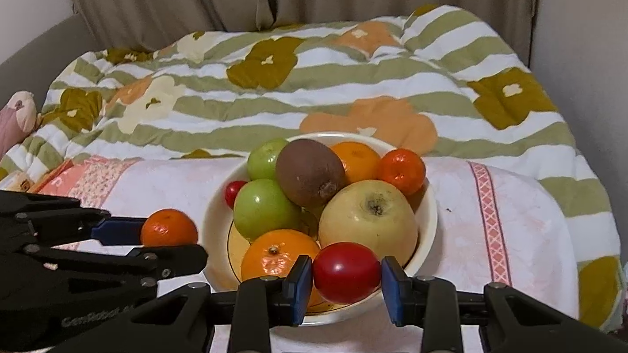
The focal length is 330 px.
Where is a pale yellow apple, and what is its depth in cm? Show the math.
Position in the image: (369, 214)
Edges: (325, 207), (417, 229)
Apparent span = √((417 - 325)² + (229 - 207)²) = 95 px
Real span ≈ 6.6 cm
Distance = focal length × real span / apparent span = 330 × 6.6 / 95 = 22.9 cm
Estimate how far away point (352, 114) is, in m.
0.72
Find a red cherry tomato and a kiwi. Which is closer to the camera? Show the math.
Red cherry tomato: pixel (345, 269), depth ≈ 13.4 cm
Kiwi: pixel (308, 170), depth ≈ 23.9 cm
Comparison: 13.4 < 23.9
Closer to the camera: red cherry tomato
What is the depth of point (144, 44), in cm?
131.9
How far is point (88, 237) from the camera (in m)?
0.15
